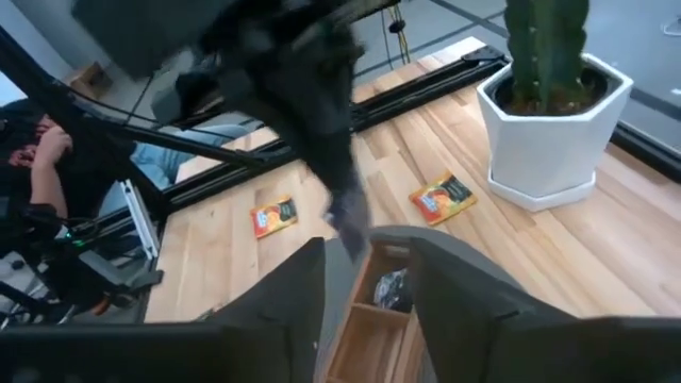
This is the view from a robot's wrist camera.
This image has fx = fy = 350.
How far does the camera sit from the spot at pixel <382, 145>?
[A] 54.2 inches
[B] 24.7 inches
[B] 24.7 inches
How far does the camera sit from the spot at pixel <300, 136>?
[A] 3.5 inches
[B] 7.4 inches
[B] 7.4 inches
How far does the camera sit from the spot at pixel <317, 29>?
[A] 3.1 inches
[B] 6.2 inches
[B] 6.2 inches
